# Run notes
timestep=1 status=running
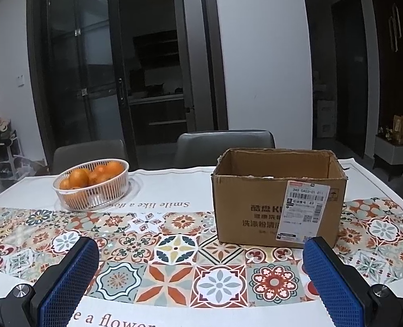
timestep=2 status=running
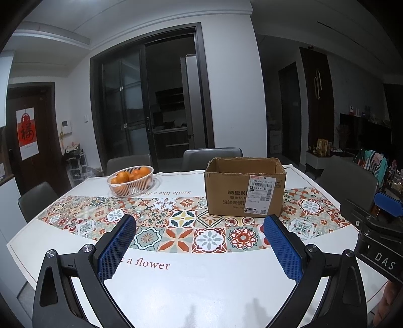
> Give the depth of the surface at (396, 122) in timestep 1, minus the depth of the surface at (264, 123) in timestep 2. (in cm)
44.8cm
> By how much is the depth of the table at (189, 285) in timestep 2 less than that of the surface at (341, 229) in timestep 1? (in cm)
19.9cm
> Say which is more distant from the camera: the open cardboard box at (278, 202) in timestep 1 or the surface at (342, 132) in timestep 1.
The surface at (342, 132) in timestep 1
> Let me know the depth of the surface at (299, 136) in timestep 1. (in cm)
About 162.4cm
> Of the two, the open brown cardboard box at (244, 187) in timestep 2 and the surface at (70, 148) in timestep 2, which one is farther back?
The surface at (70, 148) in timestep 2
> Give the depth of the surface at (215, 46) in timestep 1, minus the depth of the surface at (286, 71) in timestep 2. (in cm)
-97.7cm
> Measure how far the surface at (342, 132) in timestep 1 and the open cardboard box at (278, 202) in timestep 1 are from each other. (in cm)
About 353.7cm
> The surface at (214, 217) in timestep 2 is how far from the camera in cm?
About 47.9cm
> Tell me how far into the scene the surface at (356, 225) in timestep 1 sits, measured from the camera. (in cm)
About 46.1cm
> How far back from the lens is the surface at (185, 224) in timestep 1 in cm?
About 55.7cm
